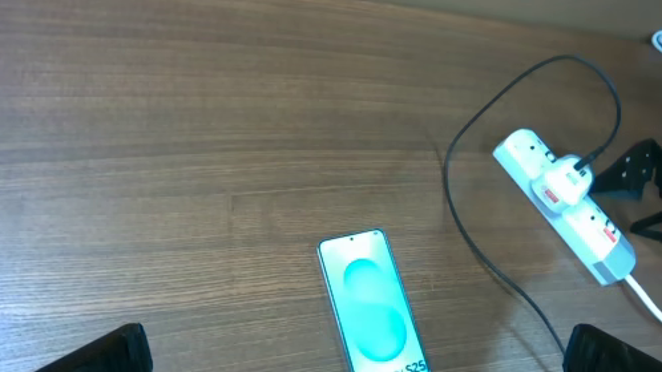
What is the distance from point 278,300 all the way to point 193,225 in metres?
0.102

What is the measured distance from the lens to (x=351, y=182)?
1.491ft

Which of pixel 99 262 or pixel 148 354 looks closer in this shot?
pixel 148 354

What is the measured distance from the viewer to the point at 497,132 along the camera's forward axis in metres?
0.540

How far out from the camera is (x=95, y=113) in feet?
1.380

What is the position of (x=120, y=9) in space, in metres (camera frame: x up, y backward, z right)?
(0.188, -0.479, -0.224)

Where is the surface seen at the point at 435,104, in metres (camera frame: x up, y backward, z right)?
(0.102, -0.533, 0.131)

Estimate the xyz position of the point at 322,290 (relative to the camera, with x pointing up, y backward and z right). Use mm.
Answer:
(-96, -397, -7)

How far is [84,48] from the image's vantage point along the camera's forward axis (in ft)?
1.472

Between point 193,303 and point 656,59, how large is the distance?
827 mm

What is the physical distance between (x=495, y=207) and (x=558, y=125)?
188 mm

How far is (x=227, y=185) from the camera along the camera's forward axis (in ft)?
1.380

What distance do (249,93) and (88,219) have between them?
198 millimetres

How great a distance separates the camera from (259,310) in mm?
377

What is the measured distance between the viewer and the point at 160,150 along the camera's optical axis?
42.0 centimetres

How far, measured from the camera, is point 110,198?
1.277ft

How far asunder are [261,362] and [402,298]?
13.9 centimetres

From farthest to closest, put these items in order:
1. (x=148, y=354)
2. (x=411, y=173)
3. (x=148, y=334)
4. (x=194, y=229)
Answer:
(x=411, y=173) → (x=194, y=229) → (x=148, y=334) → (x=148, y=354)

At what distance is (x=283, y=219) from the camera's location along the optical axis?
16.48 inches

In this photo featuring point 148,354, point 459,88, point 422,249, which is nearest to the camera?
point 148,354

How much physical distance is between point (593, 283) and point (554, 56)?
1.161 feet

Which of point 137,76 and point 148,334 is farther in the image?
point 137,76

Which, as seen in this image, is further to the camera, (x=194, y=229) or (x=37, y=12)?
(x=37, y=12)
